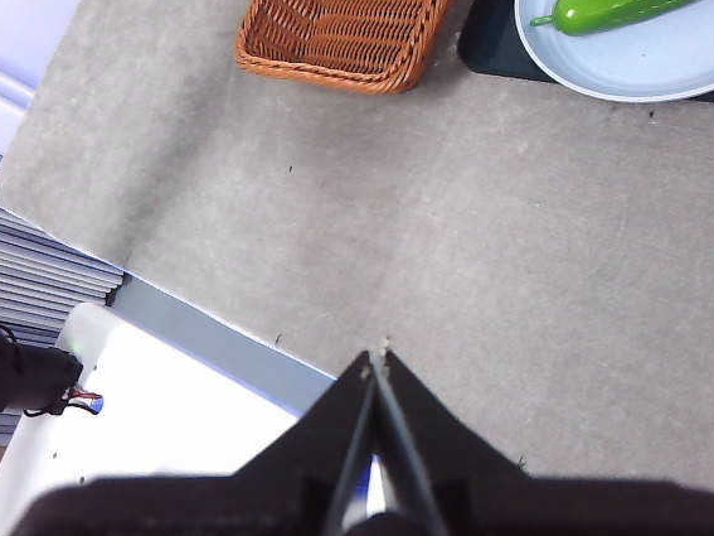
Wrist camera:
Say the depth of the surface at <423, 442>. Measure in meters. Approx. 0.089 m.
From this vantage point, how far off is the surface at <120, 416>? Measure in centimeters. Approx. 54.5 cm.
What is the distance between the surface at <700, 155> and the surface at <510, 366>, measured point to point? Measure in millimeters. Approx. 182 mm.
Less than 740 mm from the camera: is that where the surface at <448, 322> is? Yes.
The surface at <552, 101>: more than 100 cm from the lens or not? No.
